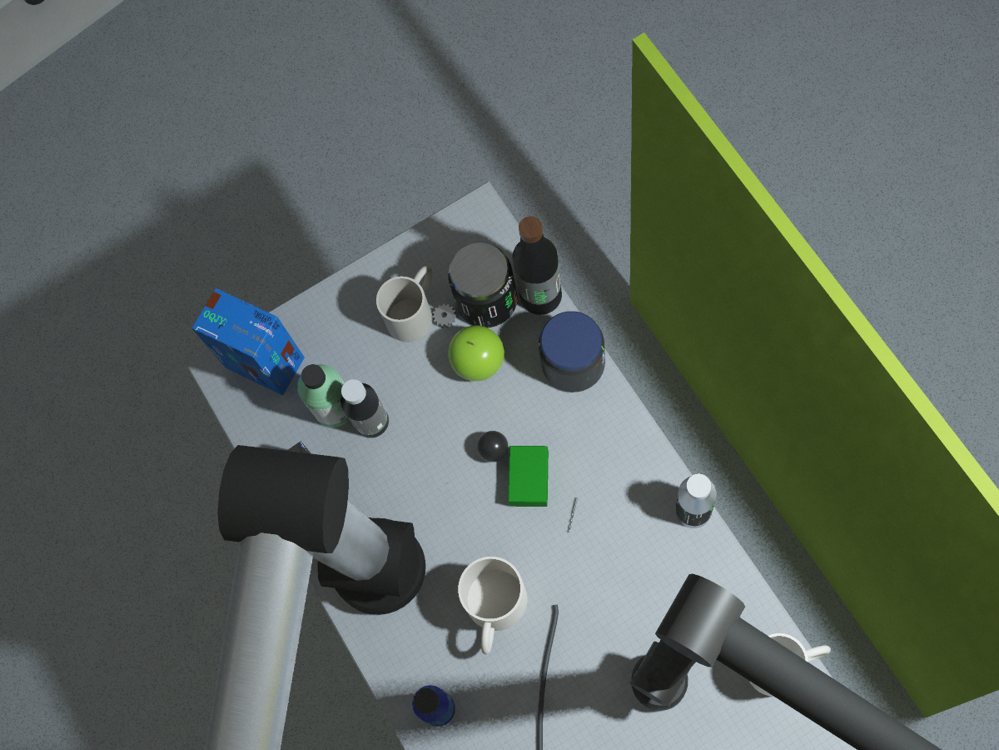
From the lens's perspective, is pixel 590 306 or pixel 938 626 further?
pixel 590 306

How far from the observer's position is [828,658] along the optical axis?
2.580 m

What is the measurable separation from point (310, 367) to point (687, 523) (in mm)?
537

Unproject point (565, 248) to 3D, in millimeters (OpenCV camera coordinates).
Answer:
(141, -268, 2895)

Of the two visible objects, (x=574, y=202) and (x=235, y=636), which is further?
(x=574, y=202)

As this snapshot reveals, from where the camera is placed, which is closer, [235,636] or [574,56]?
[235,636]

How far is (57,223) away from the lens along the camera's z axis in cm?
302.0

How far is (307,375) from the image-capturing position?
1.779m

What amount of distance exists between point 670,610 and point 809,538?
4.891ft

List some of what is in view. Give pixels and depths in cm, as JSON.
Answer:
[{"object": "bottle", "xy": [433, 706], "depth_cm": 165.6}, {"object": "gear", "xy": [447, 318], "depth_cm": 193.0}]

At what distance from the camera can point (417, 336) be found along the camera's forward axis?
1.920 meters

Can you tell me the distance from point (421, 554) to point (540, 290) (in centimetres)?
38.8

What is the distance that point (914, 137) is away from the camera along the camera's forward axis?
2.906 meters

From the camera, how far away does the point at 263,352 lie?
1.795 m

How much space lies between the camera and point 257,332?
1.781m

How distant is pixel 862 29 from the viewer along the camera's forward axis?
300.0cm

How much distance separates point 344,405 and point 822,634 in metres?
1.232

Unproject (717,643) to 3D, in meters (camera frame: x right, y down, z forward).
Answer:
(0.182, 0.224, 1.138)
